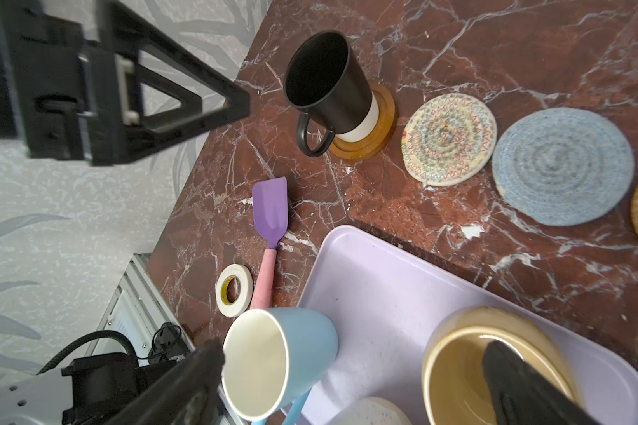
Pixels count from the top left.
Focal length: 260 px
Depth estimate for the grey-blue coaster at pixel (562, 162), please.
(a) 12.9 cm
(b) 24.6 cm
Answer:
(b)
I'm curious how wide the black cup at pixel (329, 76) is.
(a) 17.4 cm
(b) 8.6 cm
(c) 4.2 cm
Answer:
(b)
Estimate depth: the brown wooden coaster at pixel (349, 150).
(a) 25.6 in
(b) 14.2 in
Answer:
(b)
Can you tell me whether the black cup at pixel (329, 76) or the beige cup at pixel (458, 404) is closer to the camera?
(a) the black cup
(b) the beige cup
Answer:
(b)
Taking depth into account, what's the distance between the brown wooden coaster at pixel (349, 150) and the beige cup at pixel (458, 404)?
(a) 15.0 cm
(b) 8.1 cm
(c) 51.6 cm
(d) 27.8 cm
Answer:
(d)
